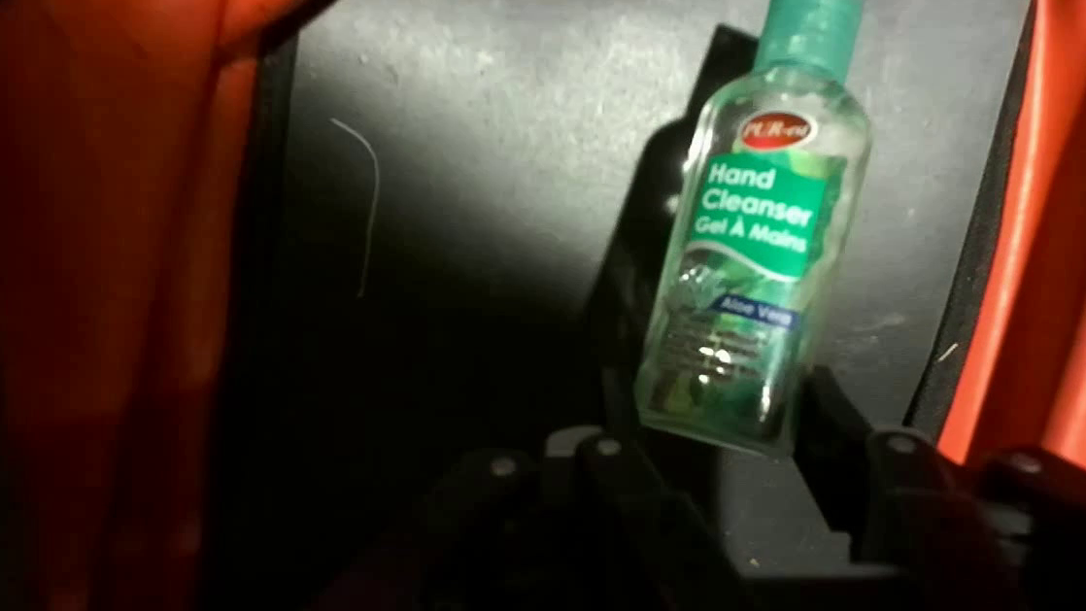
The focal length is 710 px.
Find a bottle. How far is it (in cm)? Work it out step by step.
Position in the image: (743, 252)
Endpoints: (682, 188), (847, 234)
Span in the image = sqrt((847 - 682)**2 + (234 - 188)**2) = 171 px
Physical span ~ 3.7 cm
Distance from the camera = focal length * physical span / span in the image = 710 * 3.7 / 171 = 15.4 cm
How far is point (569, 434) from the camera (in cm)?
14.1
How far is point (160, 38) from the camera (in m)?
0.148
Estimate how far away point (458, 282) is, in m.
0.205
